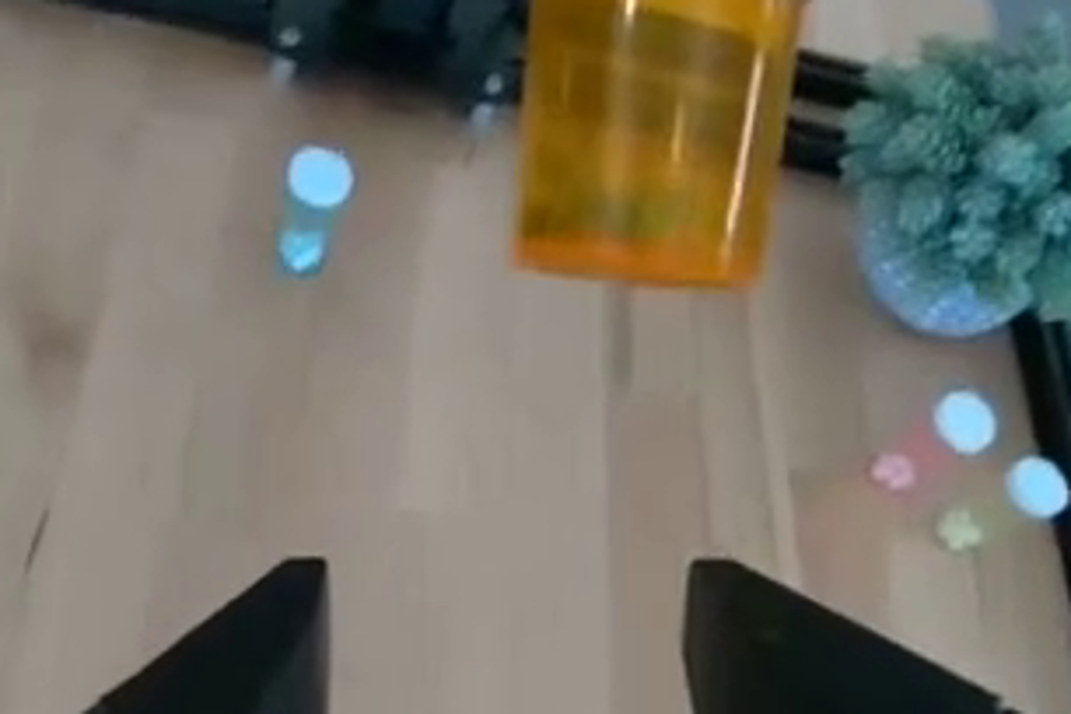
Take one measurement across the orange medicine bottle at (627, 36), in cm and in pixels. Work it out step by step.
Real size: about 4.0 cm
Opposite edges: (531, 23), (794, 61)
Size in pixels = sqrt((794 - 531)^2 + (61 - 23)^2) = 266 px
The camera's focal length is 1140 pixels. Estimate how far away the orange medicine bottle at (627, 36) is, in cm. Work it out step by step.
Distance = focal length * real size / size in pixels = 1140 * 4.0 / 266 = 17.1 cm
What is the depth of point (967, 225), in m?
0.51
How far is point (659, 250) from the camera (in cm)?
16.7
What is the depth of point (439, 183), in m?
0.57
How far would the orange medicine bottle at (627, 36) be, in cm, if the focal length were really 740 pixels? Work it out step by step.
Distance = focal length * real size / size in pixels = 740 * 4.0 / 266 = 11.1 cm
